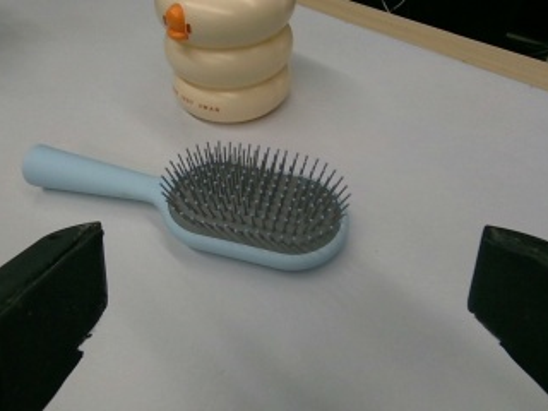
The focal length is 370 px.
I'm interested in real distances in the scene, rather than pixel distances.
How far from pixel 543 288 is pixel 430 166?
8.69 inches

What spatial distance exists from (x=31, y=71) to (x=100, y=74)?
0.258 ft

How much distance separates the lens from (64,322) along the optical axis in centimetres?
6.9

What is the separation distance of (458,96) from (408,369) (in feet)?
0.816

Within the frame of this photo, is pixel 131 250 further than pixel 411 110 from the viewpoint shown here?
No

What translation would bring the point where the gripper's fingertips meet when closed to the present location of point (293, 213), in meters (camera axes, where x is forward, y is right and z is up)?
(0.108, 0.010, 0.002)

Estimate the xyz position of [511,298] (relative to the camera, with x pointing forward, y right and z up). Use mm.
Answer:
(78, 47, -19)

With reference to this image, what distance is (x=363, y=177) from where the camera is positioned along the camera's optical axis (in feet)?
0.890

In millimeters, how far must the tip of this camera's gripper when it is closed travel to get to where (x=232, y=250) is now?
108

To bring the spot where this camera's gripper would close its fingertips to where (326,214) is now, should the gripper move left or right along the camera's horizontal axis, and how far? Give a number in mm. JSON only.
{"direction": "right", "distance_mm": 29}

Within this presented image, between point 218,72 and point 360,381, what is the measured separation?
218 mm

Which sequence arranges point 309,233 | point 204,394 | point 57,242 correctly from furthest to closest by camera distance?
point 309,233 → point 204,394 → point 57,242

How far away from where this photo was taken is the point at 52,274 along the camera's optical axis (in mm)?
65

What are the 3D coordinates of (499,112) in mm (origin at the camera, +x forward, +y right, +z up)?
(323, 188, 78)

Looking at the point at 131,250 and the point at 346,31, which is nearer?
the point at 131,250

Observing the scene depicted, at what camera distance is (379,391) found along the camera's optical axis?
0.592 feet

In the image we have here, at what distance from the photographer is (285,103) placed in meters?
0.330

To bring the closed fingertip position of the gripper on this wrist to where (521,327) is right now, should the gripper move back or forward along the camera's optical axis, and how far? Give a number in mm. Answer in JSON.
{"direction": "back", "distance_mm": 36}

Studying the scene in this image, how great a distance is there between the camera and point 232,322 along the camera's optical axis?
0.664ft

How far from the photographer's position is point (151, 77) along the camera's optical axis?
359mm

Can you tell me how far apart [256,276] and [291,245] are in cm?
3.0

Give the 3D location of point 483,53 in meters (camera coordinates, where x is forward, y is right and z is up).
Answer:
(0.425, 0.231, 0.168)

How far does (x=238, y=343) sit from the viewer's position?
19.5 centimetres

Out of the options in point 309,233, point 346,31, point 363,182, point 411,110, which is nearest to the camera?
point 309,233

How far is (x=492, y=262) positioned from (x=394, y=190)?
0.614 feet

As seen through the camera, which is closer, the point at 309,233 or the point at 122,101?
the point at 309,233

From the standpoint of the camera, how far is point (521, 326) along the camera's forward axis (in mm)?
76
